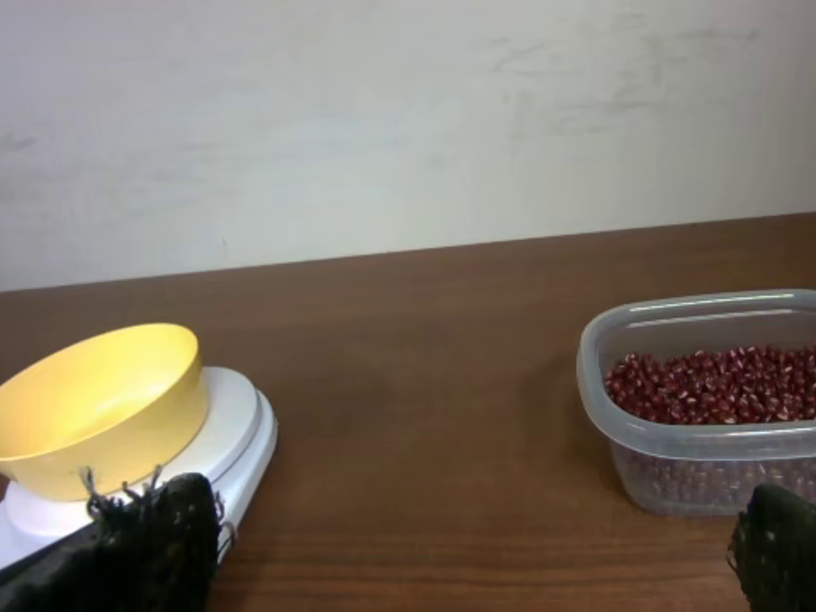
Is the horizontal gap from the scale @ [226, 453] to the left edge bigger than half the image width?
no

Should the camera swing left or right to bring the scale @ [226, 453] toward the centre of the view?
left

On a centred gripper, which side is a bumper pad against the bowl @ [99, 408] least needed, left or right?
right

